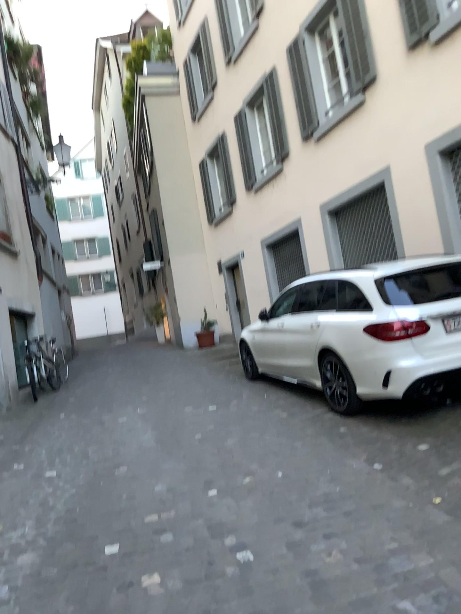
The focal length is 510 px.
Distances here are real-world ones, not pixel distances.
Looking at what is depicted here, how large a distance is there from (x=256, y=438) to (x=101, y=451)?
1.53 meters

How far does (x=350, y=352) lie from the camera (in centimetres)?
473

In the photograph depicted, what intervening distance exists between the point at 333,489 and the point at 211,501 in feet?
2.72

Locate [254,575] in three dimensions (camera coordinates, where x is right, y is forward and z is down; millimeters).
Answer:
(122, 2480, 1335)

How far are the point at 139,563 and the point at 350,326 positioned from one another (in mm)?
2893

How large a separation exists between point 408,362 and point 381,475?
1072 mm

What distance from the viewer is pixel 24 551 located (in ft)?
10.0

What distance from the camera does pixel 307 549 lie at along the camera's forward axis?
2.67 metres

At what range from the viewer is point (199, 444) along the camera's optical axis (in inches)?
191

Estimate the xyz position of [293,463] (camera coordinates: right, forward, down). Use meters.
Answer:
(0.50, 4.03, 1.28)

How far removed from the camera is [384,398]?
4480 millimetres

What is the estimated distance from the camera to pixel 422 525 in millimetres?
2789

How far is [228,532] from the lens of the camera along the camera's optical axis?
2.97 m

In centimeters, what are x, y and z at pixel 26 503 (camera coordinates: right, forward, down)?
(-152, 383, 152)

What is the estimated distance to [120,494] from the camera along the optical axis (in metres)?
3.79

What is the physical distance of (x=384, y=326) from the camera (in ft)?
14.6
